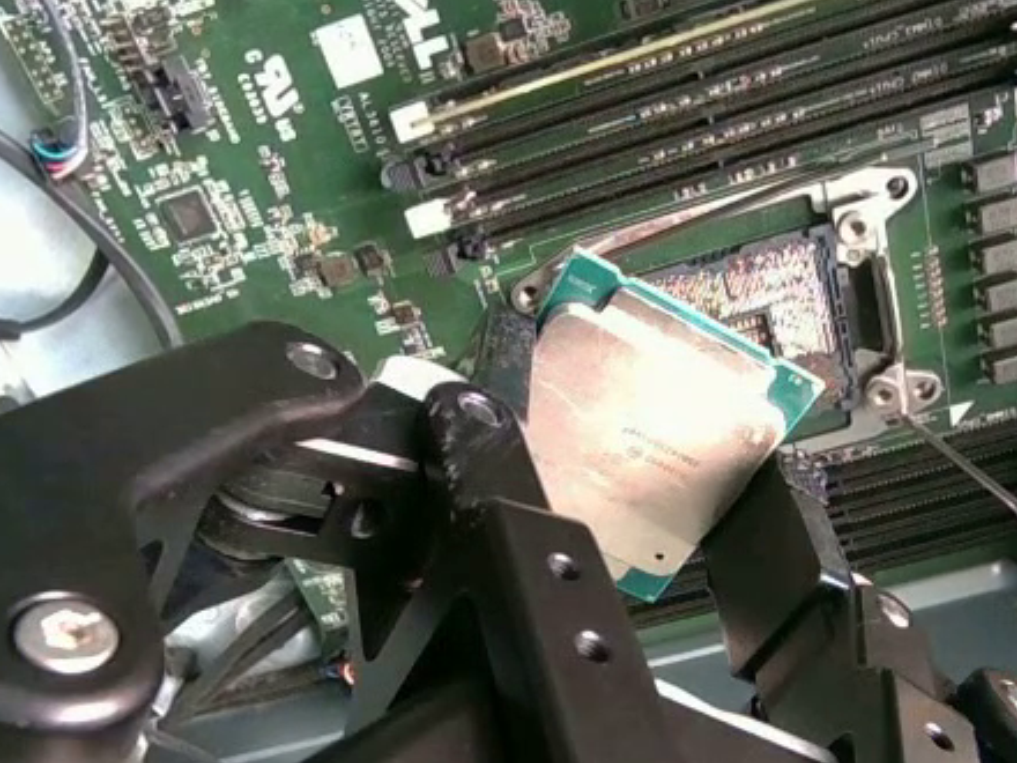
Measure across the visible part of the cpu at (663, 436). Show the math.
Real size ~ 4.1 cm
Edges: (537, 335), (735, 494)
Size in the image = sqrt((735 - 537)**2 + (494 - 335)**2) = 254 px
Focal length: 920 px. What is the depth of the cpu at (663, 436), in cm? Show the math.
Depth = focal length * real size / size in the image = 920 * 4.1 / 254 = 14.9 cm
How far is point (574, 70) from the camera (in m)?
0.205
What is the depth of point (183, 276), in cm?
23.2
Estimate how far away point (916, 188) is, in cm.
22.2
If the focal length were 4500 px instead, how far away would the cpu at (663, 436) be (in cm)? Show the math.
Depth = focal length * real size / size in the image = 4500 * 4.1 / 254 = 72.6 cm
